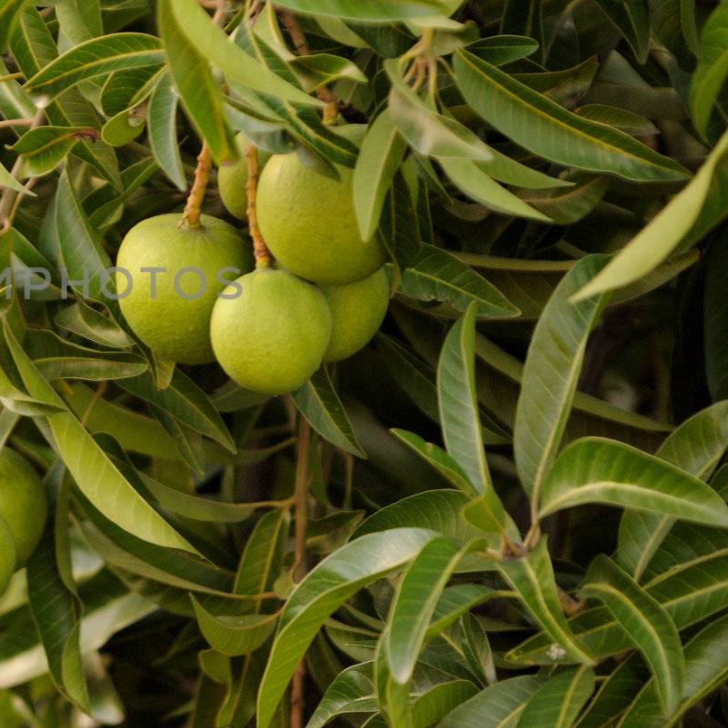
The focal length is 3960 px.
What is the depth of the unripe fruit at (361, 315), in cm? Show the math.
Opposite edges: (384, 269), (325, 362)
True span ≈ 4.9 cm
Span in the image = sqrt((384 - 325)^2 + (362 - 269)^2) = 110 px
Distance from the camera = focal length * true span / span in the image = 3960 * 4.9 / 110 = 176.4 cm
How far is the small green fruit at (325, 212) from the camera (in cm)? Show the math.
Opposite edges: (311, 159), (312, 282)
True span ≈ 5.4 cm
Span in the image = sqrt((312 - 311)^2 + (282 - 159)^2) = 123 px
Distance from the camera = focal length * true span / span in the image = 3960 * 5.4 / 123 = 173.9 cm
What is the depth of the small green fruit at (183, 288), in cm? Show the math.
Opposite edges: (179, 214), (180, 364)
True span ≈ 6.7 cm
Span in the image = sqrt((180 - 179)^2 + (364 - 214)^2) = 150 px
Distance from the camera = focal length * true span / span in the image = 3960 * 6.7 / 150 = 176.9 cm
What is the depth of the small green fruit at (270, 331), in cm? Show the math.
Opposite edges: (270, 267), (270, 395)
True span ≈ 5.6 cm
Span in the image = 395 - 267 = 128 px
Distance from the camera = focal length * true span / span in the image = 3960 * 5.6 / 128 = 173.2 cm
